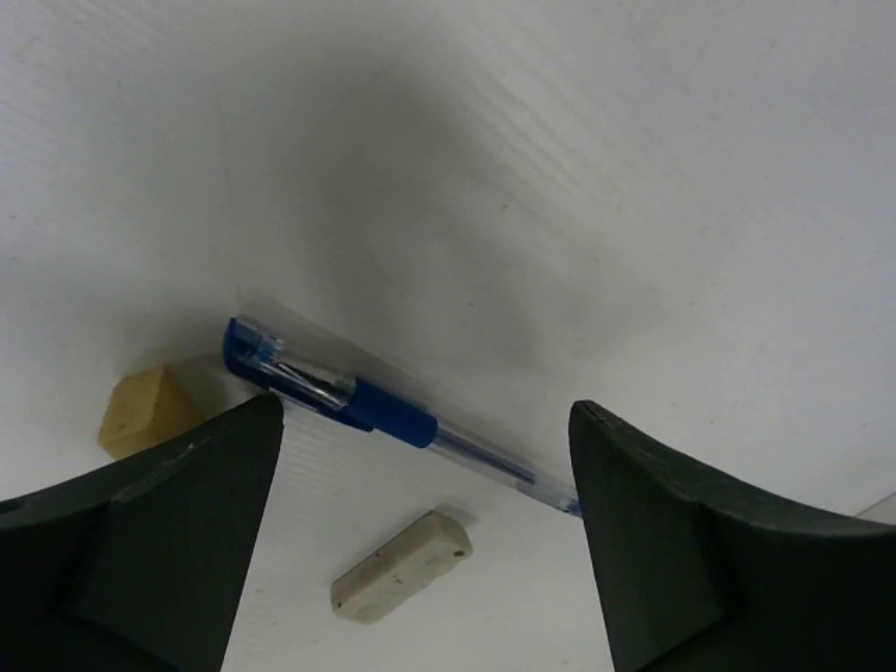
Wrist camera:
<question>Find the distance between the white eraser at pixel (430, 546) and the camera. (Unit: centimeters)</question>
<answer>18.8cm</answer>
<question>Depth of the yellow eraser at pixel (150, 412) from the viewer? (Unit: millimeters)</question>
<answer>122mm</answer>
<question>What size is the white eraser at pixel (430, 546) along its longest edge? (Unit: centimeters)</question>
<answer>5.6cm</answer>
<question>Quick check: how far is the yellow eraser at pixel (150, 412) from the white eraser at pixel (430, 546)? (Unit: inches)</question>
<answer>4.1in</answer>
